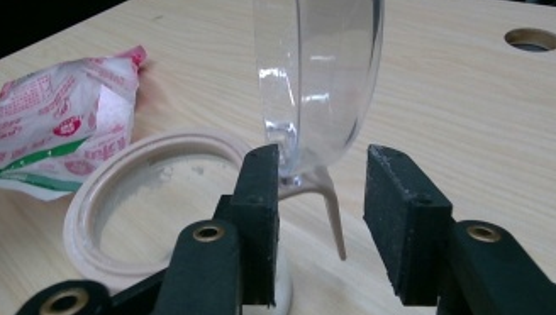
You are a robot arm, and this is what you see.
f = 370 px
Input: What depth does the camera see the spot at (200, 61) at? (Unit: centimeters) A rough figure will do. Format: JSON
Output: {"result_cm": 41}
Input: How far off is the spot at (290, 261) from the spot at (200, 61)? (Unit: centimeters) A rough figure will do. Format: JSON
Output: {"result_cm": 27}
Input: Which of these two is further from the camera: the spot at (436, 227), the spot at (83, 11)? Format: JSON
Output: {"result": "spot at (83, 11)"}
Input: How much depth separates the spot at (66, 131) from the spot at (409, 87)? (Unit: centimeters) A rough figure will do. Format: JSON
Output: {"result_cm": 6}
